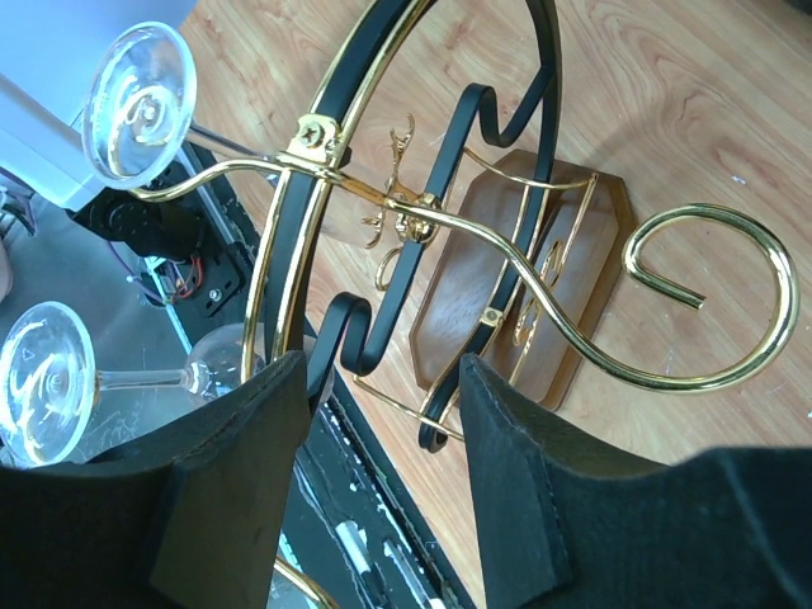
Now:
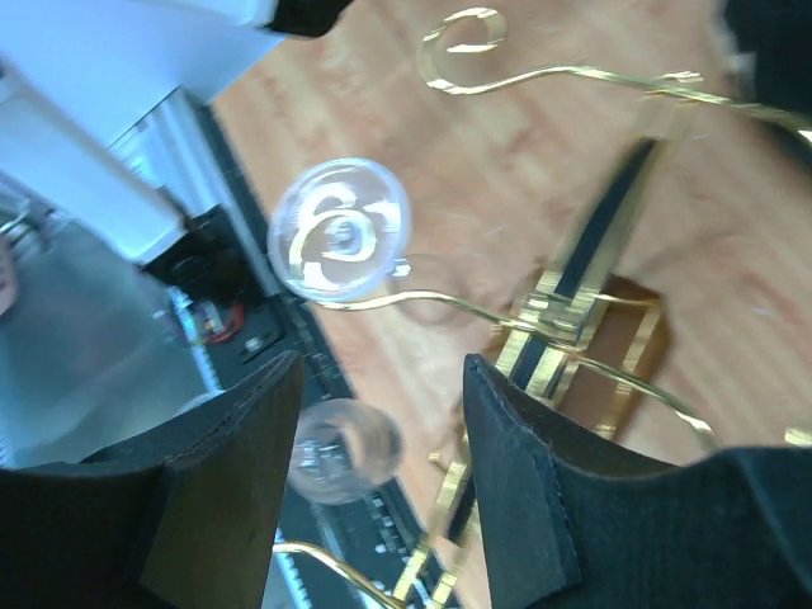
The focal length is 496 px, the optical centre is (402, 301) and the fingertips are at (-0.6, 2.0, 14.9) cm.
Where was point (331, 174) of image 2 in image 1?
[131, 46]
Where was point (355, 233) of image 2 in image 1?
[158, 111]
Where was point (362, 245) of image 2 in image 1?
[164, 122]
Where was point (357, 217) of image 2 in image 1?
[159, 94]
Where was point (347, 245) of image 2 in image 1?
[152, 125]
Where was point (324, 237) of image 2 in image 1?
[135, 122]
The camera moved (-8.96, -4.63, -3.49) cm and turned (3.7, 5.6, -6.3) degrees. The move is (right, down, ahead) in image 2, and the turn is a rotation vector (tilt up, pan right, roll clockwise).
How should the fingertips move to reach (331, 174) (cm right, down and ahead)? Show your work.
Match in image 1: (131, 46)
Lens distortion: small
With the camera's turn undone = (131, 46) rotated by (-3.7, -5.6, 6.3) degrees = (104, 41)
Shift in x = 104 - 331 = -227 px
Pixels from centre = 104 - 402 = -298 px
Depth = (focal length * move right - pixels from centre * move ahead) / shift = (496 * (-8.96) - (-298) * (-3.49)) / (-227) = (-4444.16 - 1040.02) / (-227) = -5484.18 / (-227) = 24.2 cm
Right of the camera = (x - centre x) * depth / focal length = (331 - 402) * 24.2 / 496 = -3.5 cm
Down from the camera = (y - centre y) * depth / focal length = (174 - 301) * 24.2 / 496 = -6.2 cm
Offset = (right, down, depth) - fingertips = (-3.5, -6.2, 24.2) - (-0.6, 2.0, 14.9) = (-2.9, -8.2, 9.3) cm
Would the fingertips close on that exact spot? no
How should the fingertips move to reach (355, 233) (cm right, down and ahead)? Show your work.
Match in image 1: (158, 111)
Lens distortion: small
With the camera's turn undone = (158, 111) rotated by (-3.7, -5.6, 6.3) degrees = (123, 109)
Shift in x = 123 - 355 = -232 px
Pixels from centre = 123 - 402 = -279 px
Depth = (focal length * move right - pixels from centre * move ahead) / shift = (496 * (-8.96) - (-279) * (-3.49)) / (-232) = (-4444.16 - 973.71) / (-232) = -5417.87 / (-232) = 23.4 cm
Right of the camera = (x - centre x) * depth / focal length = (355 - 402) * 23.4 / 496 = -2.2 cm
Down from the camera = (y - centre y) * depth / focal length = (233 - 301) * 23.4 / 496 = -3.2 cm
Offset = (right, down, depth) - fingertips = (-2.2, -3.2, 23.4) - (-0.6, 2.0, 14.9) = (-1.6, -5.2, 8.5) cm
Would the fingertips close on that exact spot? no
